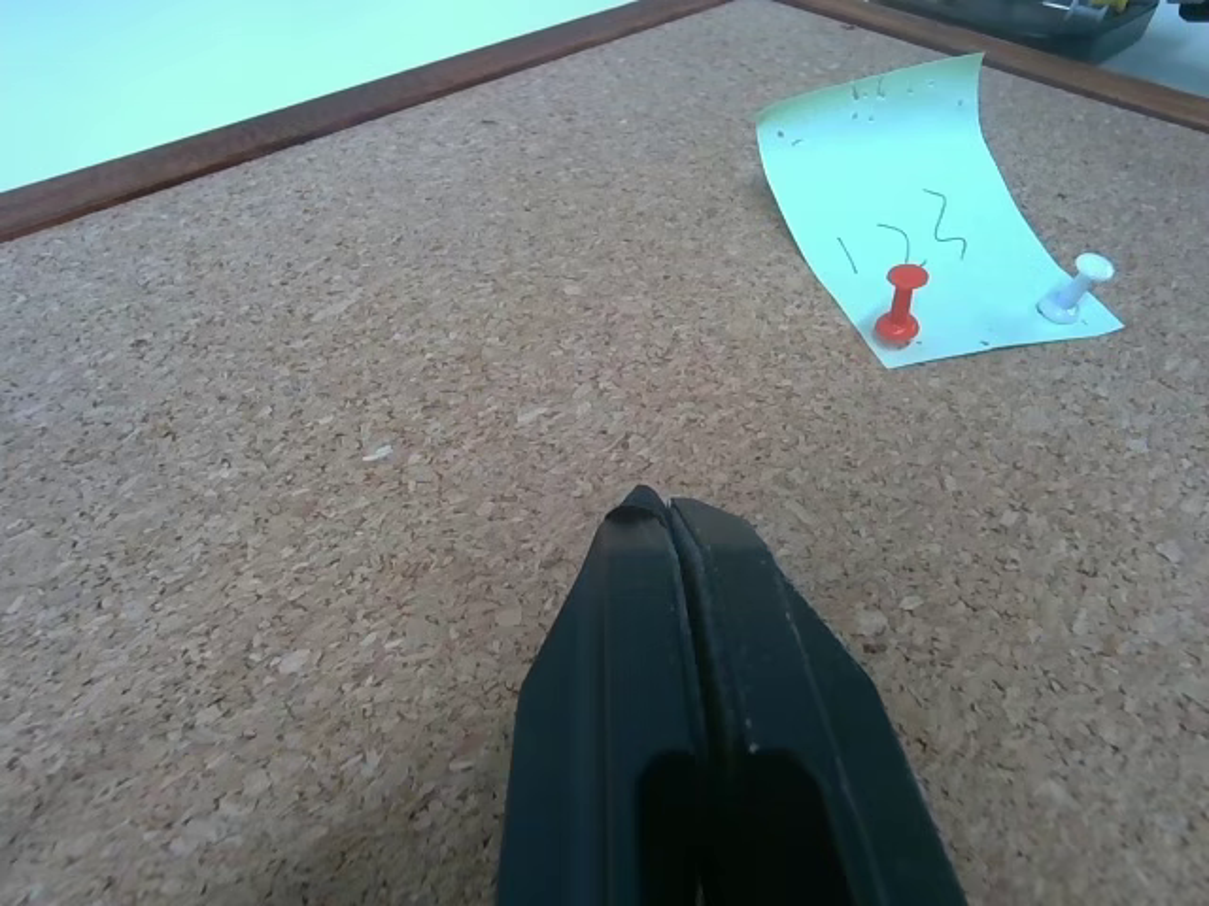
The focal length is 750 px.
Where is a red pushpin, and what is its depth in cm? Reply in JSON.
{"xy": [902, 308], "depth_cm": 13.4}
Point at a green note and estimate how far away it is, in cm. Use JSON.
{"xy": [926, 210], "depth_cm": 16.8}
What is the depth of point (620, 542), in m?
0.08
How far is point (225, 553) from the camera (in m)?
0.11
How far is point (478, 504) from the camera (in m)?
0.11
